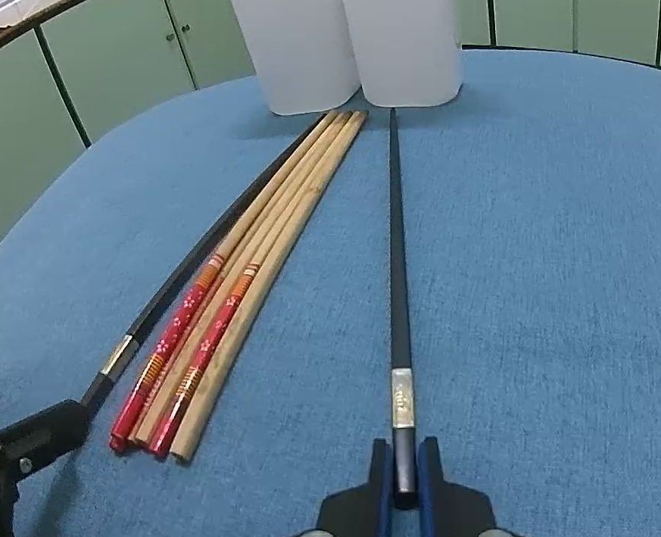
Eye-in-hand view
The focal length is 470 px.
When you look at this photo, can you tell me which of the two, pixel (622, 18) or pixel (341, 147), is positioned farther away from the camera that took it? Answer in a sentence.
Pixel (622, 18) sits farther back.
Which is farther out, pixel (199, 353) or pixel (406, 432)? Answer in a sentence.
The more distant is pixel (199, 353).
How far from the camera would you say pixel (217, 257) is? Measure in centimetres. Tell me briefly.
Close to 20.5 centimetres.
